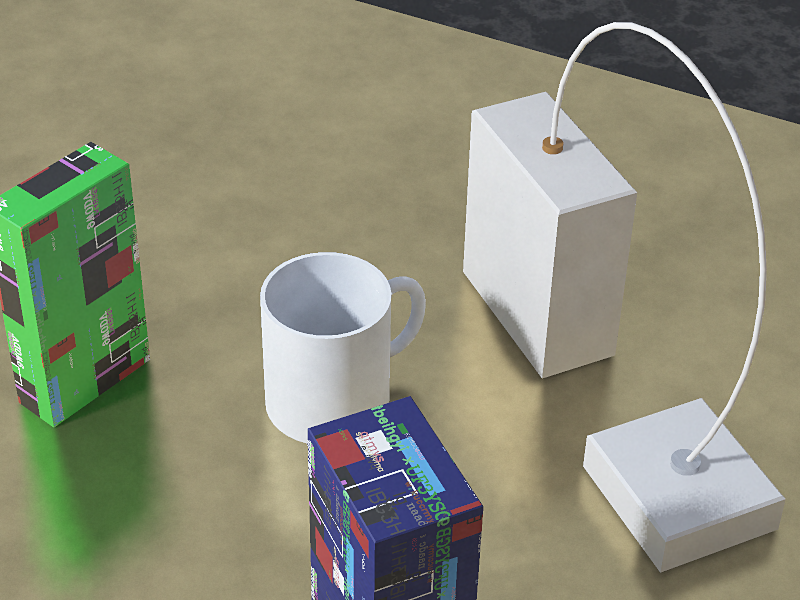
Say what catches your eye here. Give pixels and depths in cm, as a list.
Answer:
- box [72, 282]: 114.5 cm

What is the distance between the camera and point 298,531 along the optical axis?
3.723ft

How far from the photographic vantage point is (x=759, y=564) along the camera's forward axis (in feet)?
3.677

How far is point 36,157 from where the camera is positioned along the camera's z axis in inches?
56.41

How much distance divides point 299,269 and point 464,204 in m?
0.244

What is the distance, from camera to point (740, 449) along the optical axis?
115.1 cm

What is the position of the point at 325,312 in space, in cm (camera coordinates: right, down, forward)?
(-5.3, 0.9, 122.5)

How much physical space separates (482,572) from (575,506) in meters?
0.086

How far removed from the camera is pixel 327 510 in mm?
974

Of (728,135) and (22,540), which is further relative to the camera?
(728,135)

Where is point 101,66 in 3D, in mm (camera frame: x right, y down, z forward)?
(-264, -207, 1534)

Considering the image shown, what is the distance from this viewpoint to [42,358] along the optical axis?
1.157 meters

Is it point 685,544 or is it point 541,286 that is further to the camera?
point 541,286

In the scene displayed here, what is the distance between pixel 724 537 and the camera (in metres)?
1.118

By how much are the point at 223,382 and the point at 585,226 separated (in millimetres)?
283

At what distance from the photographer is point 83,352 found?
1188mm

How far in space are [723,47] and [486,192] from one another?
1926 mm

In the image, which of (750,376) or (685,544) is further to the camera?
(750,376)
